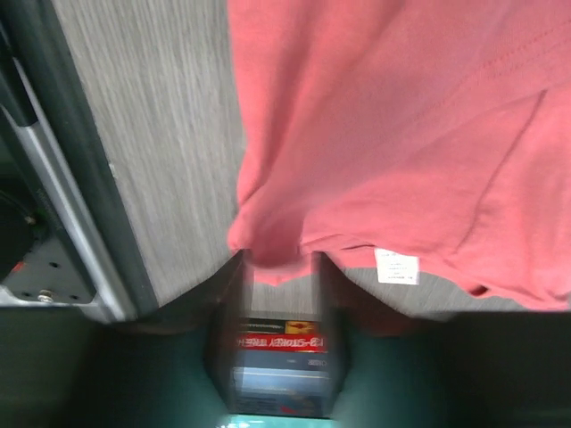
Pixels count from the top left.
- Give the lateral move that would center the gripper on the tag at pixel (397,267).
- 78 millimeters right
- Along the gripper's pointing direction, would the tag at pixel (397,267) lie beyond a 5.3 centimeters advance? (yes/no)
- no
